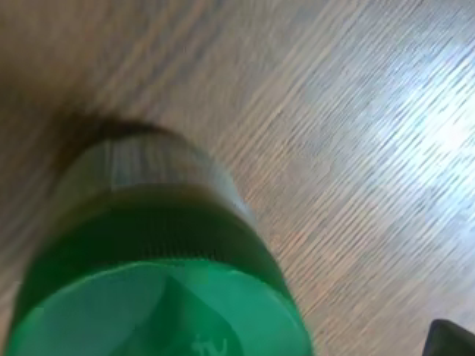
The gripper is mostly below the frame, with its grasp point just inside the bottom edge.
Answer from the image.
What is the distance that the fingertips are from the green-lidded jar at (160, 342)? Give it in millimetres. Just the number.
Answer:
4
